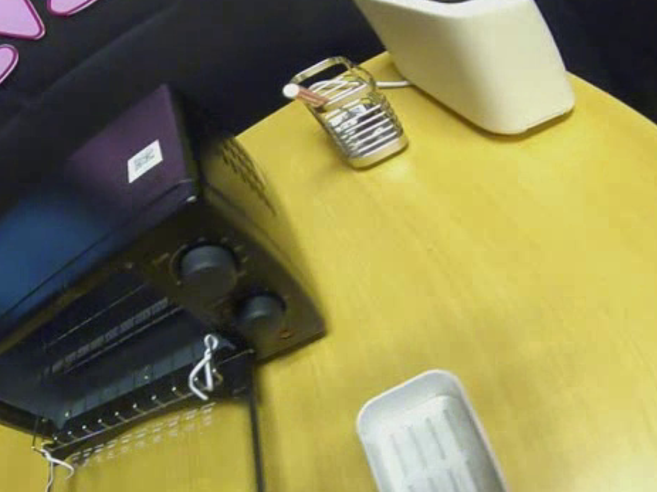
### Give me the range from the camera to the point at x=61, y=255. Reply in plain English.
The point at x=61, y=255 is at a depth of 28.8 centimeters.

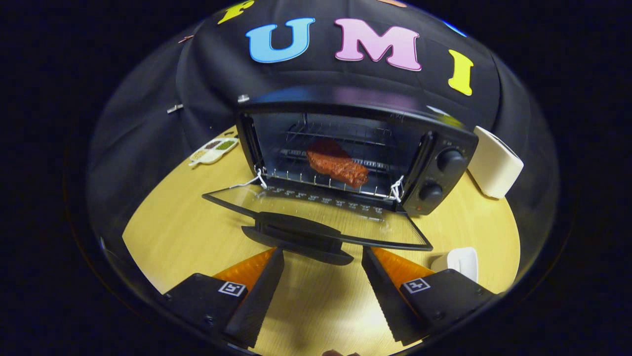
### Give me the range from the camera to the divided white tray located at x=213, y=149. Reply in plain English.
The divided white tray located at x=213, y=149 is at a depth of 42.5 centimeters.

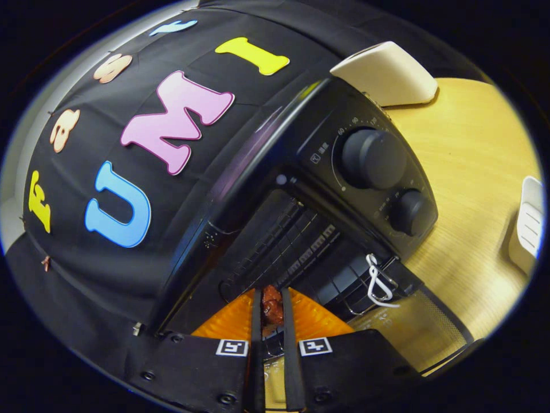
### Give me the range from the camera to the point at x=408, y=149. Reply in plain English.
The point at x=408, y=149 is at a depth of 10.1 centimeters.

